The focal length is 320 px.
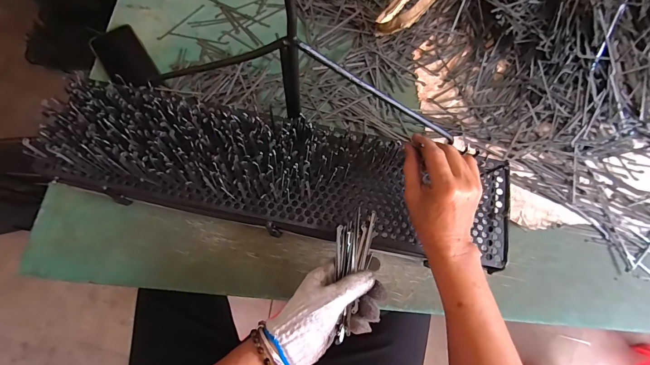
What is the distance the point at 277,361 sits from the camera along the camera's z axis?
30.5cm

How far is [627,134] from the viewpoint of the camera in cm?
54.3

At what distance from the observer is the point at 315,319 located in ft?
1.03

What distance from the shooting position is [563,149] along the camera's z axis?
52.5cm

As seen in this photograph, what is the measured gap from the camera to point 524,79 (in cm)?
55.8

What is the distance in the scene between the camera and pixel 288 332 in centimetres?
30.9

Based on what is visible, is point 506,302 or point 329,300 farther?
point 506,302

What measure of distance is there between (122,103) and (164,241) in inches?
7.85

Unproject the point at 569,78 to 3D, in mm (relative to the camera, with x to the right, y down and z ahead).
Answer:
(419, -178, 545)

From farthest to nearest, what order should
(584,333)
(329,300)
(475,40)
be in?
1. (584,333)
2. (475,40)
3. (329,300)

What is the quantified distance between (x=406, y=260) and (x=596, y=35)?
0.50 m

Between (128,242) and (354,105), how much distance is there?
1.350 feet

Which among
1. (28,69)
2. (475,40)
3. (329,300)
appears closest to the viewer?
(329,300)

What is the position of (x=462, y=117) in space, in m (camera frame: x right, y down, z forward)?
(0.235, -0.111, 0.545)

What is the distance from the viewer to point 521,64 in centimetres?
56.6

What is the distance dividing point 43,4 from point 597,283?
183.6cm

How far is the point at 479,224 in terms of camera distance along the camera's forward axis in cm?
42.4

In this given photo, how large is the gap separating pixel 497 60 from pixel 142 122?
58.5 centimetres

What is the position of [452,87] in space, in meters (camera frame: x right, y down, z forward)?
(0.225, -0.169, 0.564)

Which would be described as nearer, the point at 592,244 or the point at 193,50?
the point at 592,244

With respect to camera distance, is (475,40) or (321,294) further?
(475,40)

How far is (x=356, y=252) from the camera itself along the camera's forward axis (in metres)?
0.38

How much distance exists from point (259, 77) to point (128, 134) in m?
0.24
